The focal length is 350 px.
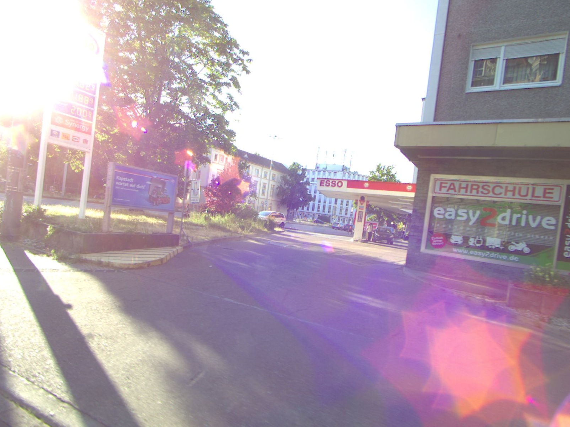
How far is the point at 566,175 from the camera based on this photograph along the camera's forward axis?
9.64m

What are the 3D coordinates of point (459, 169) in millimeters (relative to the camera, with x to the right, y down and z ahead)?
(5263, -1269, 10928)

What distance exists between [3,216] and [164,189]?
4.04 meters

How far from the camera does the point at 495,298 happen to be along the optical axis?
26.4 feet

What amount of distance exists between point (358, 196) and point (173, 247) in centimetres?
2151

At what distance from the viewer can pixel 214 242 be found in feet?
39.9

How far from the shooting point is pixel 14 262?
19.2 ft

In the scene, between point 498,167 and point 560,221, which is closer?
point 560,221

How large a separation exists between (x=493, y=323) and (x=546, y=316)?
1.51 meters

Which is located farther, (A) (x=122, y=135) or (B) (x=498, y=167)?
(A) (x=122, y=135)

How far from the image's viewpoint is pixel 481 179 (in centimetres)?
1060

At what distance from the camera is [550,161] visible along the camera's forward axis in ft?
32.4

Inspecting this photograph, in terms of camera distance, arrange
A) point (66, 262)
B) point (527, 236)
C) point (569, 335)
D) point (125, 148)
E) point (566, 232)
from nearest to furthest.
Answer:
point (569, 335), point (66, 262), point (566, 232), point (527, 236), point (125, 148)

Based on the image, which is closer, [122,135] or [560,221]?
[560,221]

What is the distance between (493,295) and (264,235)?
1344cm

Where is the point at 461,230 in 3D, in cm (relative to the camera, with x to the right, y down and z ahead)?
(539, 50, 1106)

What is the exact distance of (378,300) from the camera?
6.38 m

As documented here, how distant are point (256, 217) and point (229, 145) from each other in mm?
7362

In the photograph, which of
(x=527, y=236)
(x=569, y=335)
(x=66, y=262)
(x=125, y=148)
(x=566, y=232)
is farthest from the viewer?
(x=125, y=148)

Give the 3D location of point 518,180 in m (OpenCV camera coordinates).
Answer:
(6.49, -0.86, 10.14)

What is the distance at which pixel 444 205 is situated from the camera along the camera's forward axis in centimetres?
1138

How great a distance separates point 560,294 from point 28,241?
1074 cm

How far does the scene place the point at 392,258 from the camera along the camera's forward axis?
626 inches
